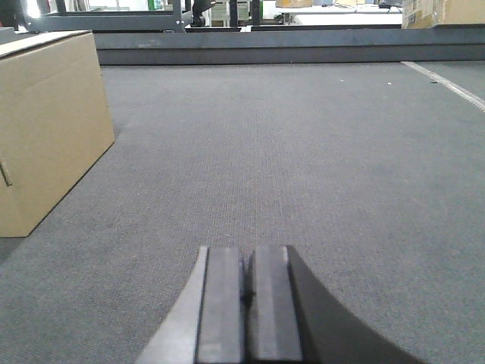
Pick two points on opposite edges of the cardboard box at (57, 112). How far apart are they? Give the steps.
Physical size ≈ 18.0 cm
Endpoints: (57, 40), (57, 203)
Size in the image = 203 − 40 = 163 px
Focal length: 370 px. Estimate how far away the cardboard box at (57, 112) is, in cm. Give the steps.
Distance from the camera = focal length × physical size ÷ size in the image = 370 × 18.0 ÷ 163 = 40.9 cm
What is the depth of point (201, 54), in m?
0.99
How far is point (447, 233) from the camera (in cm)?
34.4
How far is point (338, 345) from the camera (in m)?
0.07
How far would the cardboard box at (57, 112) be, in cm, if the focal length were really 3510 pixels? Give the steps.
Distance from the camera = focal length × physical size ÷ size in the image = 3510 × 18.0 ÷ 163 = 387.6 cm
